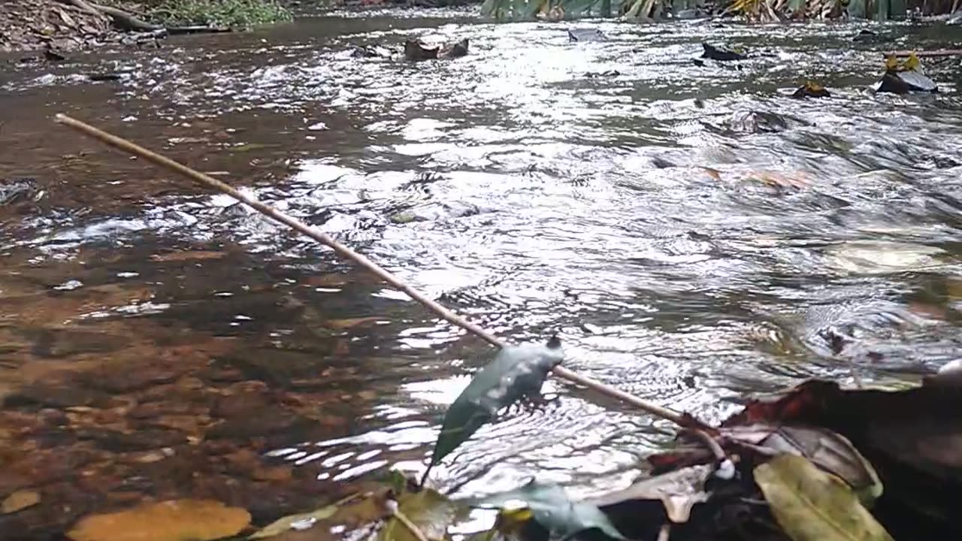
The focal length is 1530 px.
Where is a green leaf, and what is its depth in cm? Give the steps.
Location: (554, 510)
Opposite edges: (470, 500), (624, 537)
Apparent size = √((624 - 470)² + (537 - 500)²) = 158 px
Physical size ≈ 9.4 cm
Depth = focal length × physical size / apparent size = 1530 × 9.4 / 158 = 91.0 cm
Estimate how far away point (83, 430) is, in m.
1.172
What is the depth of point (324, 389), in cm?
125.2
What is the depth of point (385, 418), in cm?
117.9
